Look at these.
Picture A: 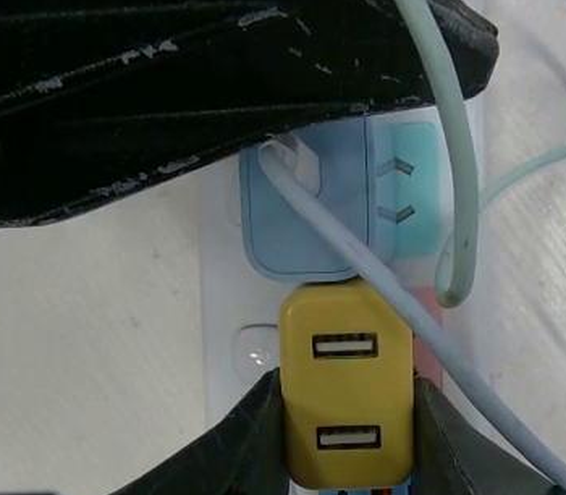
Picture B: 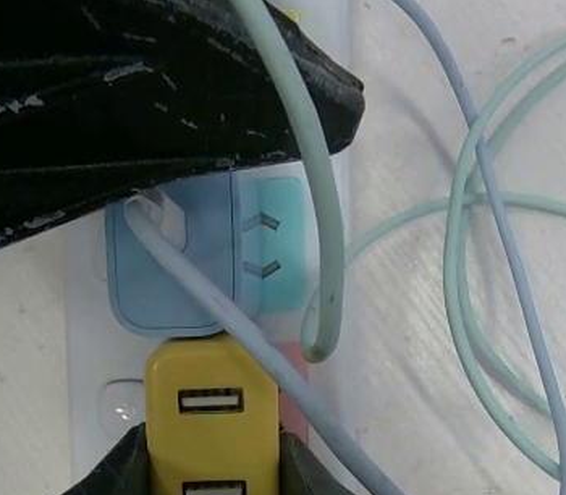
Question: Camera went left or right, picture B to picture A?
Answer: left

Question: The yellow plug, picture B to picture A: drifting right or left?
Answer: right

